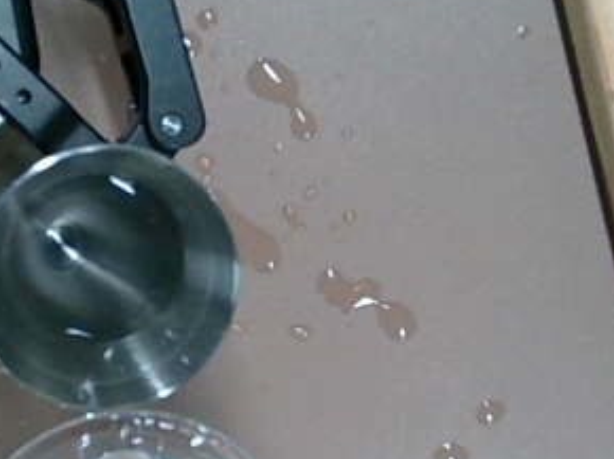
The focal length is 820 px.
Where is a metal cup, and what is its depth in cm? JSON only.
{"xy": [104, 295], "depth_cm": 14.0}
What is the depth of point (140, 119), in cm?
18.1
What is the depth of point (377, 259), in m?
0.279
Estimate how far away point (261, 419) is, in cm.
29.5
